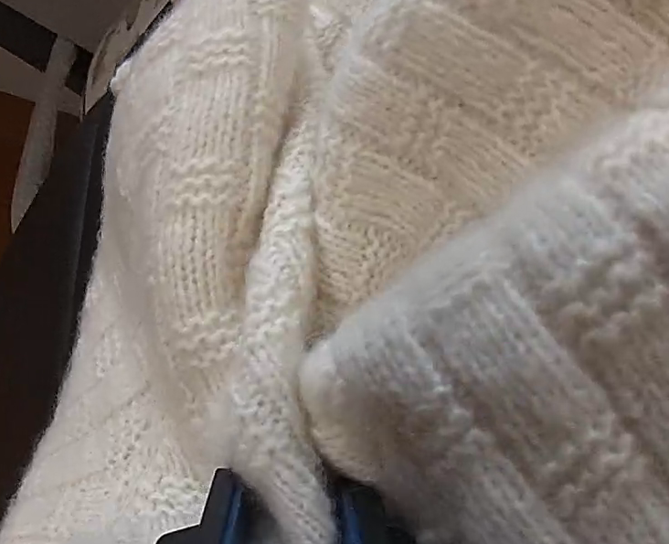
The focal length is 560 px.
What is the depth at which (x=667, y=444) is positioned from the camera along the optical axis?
7.3 centimetres

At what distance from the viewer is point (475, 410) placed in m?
0.089

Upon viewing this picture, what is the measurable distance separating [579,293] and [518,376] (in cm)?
1.6

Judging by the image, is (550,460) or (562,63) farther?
(562,63)

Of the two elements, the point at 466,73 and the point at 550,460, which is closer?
the point at 550,460

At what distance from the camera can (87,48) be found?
100.2 centimetres

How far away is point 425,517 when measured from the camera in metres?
0.098

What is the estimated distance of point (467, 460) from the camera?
0.295ft

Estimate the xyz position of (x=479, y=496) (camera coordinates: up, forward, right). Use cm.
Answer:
(-3.8, 8.8, 2.5)

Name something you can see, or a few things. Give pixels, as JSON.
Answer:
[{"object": "bench", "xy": [33, 301]}, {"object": "sweater", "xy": [627, 81]}]

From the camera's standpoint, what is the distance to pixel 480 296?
90mm

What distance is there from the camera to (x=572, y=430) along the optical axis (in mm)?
80

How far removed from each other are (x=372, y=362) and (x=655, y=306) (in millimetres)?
51

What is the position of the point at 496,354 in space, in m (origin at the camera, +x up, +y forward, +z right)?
(-0.013, 0.087, 0.026)

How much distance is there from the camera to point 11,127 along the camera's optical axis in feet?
4.604

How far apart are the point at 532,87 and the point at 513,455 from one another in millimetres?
78

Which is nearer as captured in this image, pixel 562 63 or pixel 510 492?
pixel 510 492
